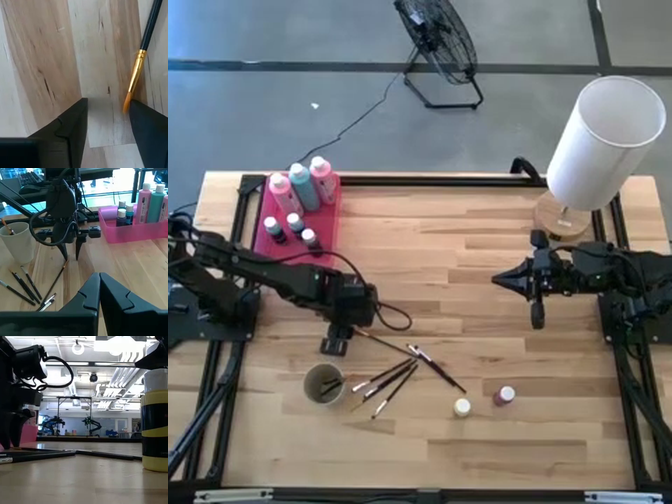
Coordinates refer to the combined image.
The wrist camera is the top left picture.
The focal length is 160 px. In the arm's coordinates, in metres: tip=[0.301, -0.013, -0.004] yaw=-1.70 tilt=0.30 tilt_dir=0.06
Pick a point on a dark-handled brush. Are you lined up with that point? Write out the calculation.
Dark-handled brush: pixel (147, 31)
Going straight down, the gripper lands at: (110, 108)
Gap right in the image ≈ 0.020 m
Gap up in the image ≈ 0.047 m
Image right, in the arm's axes = (cos(yaw), sin(yaw)) = (cos(-1.70), sin(-1.70)) = (-0.129, -0.992)
Image up, in the arm's axes = (-sin(yaw), cos(yaw)) = (0.992, -0.129)
Move = gap right × image right + gap up × image up = 0.020 × (-0.129, -0.992) + 0.047 × (0.992, -0.129) = (0.044, -0.026) m
Goal = tip + move = (0.301, -0.013) + (0.044, -0.026) = (0.345, -0.039) m
Distance to move = √(0.044² + (-0.026)²) = 0.051 m
Lined up (within 0.02 m)? 0.051 ≥ 0.02, so no
